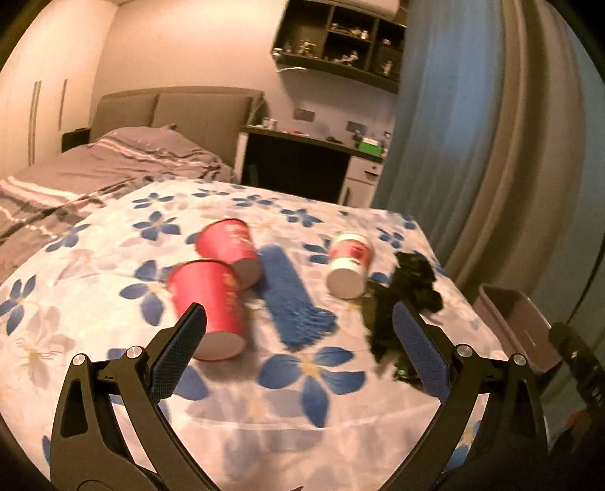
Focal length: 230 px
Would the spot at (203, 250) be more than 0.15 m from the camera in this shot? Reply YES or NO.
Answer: YES.
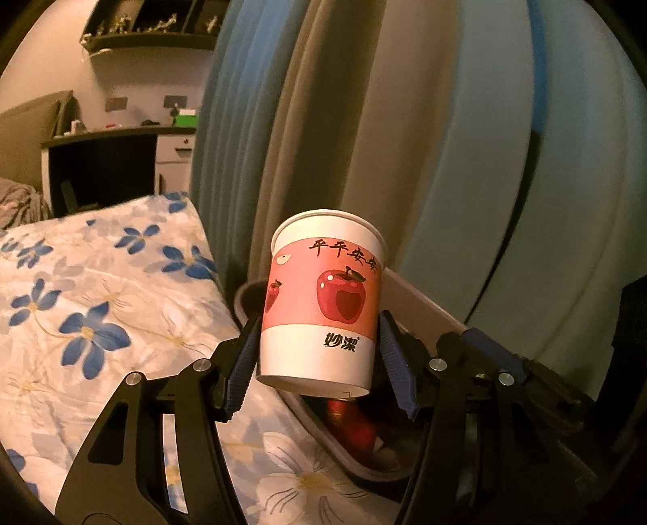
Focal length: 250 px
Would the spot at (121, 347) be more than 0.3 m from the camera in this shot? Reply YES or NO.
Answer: NO.
